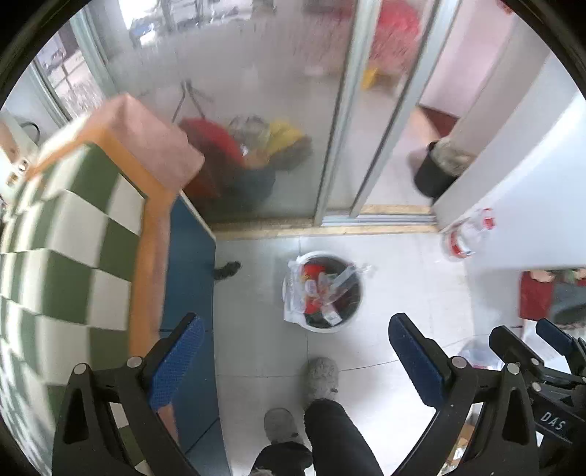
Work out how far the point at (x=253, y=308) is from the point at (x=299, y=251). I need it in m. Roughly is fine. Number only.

0.31

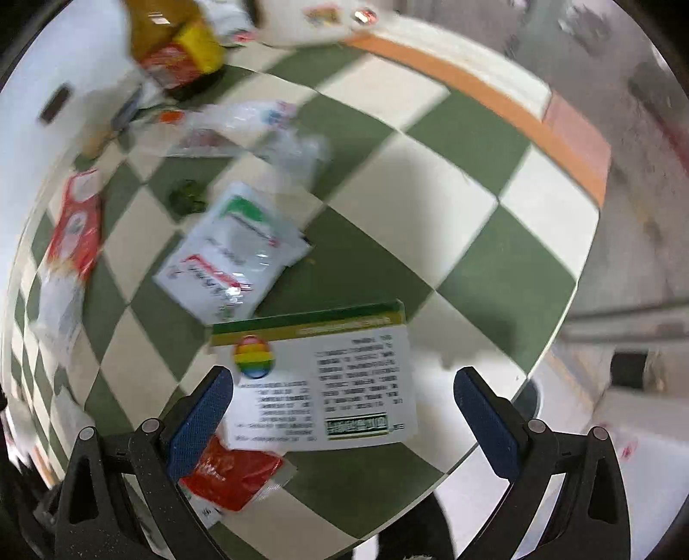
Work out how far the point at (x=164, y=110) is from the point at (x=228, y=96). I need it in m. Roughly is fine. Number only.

0.09

